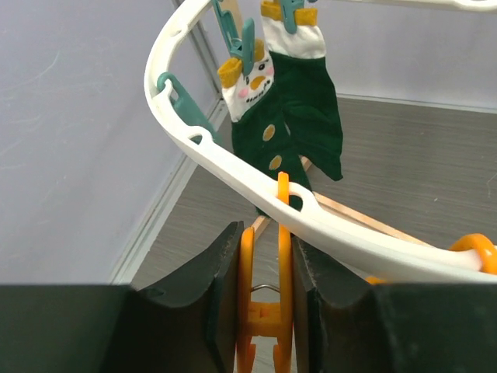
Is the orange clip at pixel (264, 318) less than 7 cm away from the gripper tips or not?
Yes
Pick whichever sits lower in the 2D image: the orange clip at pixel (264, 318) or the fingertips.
The orange clip at pixel (264, 318)
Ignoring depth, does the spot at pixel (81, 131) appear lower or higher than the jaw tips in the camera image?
Higher
